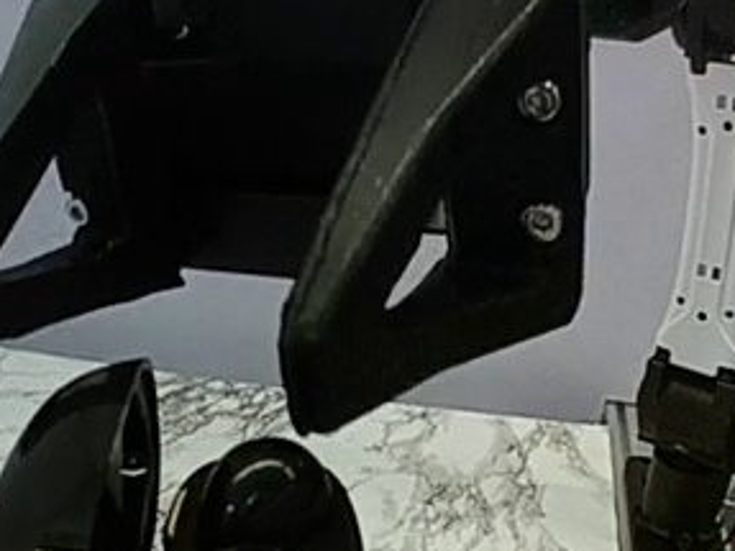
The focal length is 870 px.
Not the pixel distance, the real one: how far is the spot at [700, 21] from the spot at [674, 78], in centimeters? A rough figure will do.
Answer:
26 centimeters.
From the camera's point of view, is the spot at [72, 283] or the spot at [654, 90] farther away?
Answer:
The spot at [654, 90].
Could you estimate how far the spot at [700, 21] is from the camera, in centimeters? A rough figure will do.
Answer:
47 centimeters.
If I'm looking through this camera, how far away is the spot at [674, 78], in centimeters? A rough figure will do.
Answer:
71 centimeters.
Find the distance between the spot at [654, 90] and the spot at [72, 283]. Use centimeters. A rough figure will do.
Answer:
67 centimeters.
